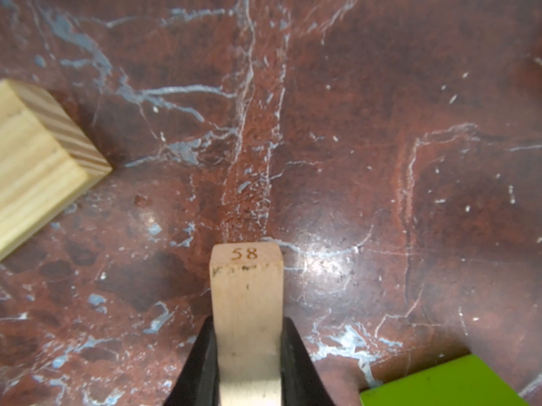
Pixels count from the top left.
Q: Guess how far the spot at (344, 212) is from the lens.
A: 9.1 centimeters
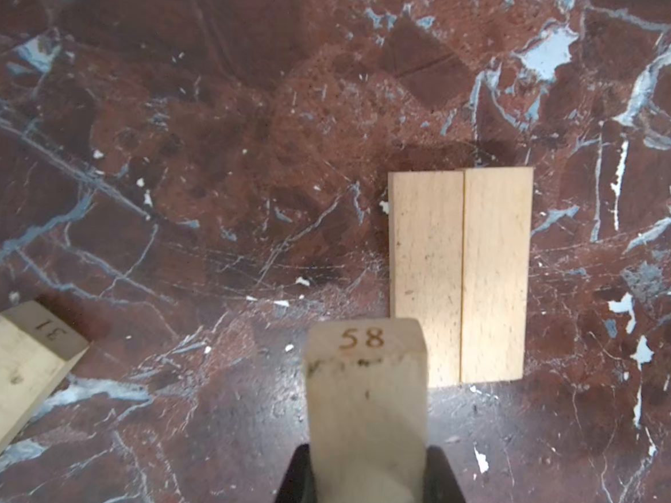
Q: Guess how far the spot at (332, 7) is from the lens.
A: 13.3 centimeters
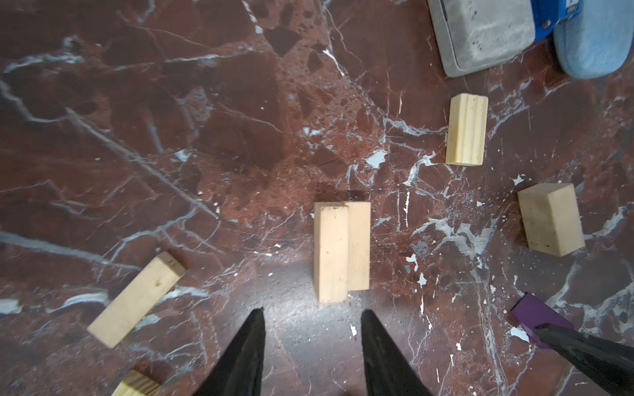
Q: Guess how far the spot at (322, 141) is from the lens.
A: 20.6 centimeters
